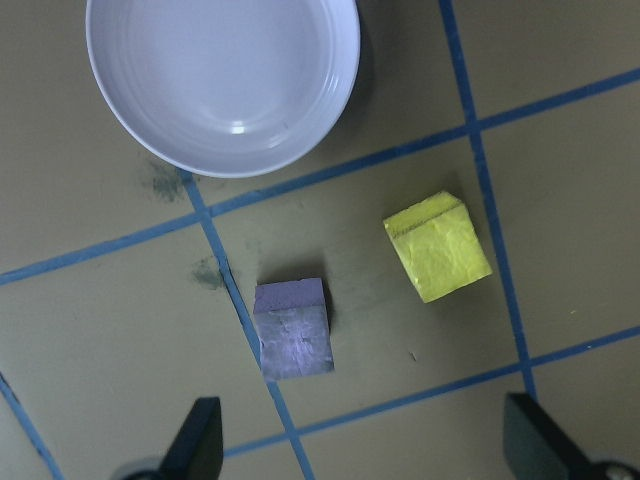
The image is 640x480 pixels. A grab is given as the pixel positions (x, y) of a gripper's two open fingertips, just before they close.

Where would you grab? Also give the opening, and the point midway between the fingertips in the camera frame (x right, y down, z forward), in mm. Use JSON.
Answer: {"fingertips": [[389, 266], [476, 222]], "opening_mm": 80, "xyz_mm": [89, 6, 384]}

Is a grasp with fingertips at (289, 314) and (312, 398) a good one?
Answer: No

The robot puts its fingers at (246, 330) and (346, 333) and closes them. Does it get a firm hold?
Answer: Yes

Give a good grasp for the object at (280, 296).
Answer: [[250, 331], [340, 319]]

